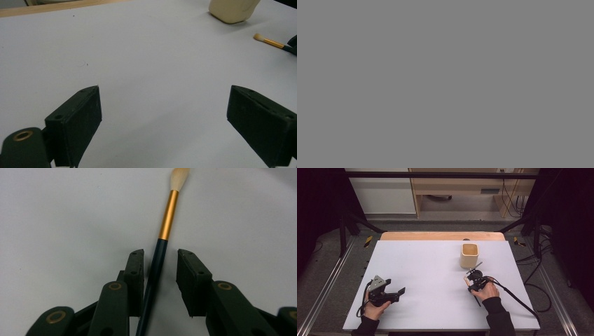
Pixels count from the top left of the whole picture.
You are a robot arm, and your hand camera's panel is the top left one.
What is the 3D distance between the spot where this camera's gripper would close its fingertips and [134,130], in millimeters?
69

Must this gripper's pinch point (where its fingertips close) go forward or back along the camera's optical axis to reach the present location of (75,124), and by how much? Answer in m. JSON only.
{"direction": "back", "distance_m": 0.046}

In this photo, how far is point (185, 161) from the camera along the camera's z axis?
0.14 m

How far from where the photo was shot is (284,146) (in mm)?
63

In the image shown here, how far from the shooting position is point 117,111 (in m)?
0.18

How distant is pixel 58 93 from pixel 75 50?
0.09 meters

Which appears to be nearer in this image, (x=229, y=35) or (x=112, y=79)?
(x=112, y=79)

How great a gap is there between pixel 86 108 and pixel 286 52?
0.37m

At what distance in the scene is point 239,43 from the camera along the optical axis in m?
0.30

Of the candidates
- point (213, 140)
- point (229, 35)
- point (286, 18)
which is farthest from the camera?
point (286, 18)

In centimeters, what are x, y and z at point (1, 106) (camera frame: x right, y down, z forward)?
(-16.5, 2.5, 16.9)

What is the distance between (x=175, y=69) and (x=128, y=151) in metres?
0.14

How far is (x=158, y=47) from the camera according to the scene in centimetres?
26.5

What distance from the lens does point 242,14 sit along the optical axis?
332mm

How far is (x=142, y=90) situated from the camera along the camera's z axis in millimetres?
199

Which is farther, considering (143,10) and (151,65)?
(143,10)

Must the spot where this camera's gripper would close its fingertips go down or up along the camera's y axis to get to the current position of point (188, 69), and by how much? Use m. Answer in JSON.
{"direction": "up", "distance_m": 0.030}

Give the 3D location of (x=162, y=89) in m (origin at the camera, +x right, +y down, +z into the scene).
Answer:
(0.019, 0.007, 0.204)

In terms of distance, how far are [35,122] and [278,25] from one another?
512mm

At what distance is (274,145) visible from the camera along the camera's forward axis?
66 millimetres

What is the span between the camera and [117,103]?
18.4 centimetres

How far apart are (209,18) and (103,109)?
0.33 m

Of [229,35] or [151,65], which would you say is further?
[229,35]

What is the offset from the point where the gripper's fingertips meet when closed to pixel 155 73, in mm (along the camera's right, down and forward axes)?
(1, -24, 110)

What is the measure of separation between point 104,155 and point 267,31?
410mm

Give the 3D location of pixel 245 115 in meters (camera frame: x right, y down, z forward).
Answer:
(0.052, 0.017, 0.081)

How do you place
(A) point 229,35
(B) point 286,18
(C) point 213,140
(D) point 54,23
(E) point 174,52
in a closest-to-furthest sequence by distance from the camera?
(C) point 213,140 < (E) point 174,52 < (D) point 54,23 < (A) point 229,35 < (B) point 286,18
